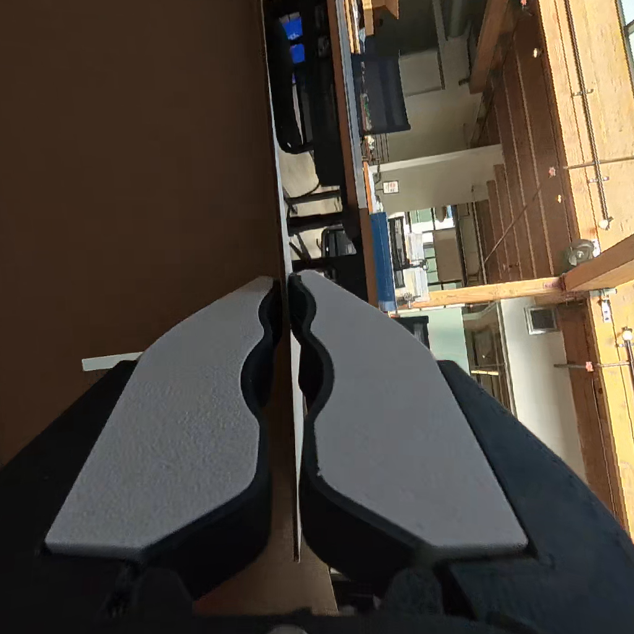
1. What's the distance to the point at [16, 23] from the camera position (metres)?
0.139 m
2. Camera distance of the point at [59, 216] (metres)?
0.146 m
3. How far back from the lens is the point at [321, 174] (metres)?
1.790 m
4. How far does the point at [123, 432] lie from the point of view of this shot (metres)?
0.078 m
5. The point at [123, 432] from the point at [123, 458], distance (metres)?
0.005 m
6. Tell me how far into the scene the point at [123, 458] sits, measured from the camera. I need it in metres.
0.074 m
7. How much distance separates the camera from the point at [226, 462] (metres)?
0.075 m
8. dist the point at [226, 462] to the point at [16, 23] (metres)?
0.146 m
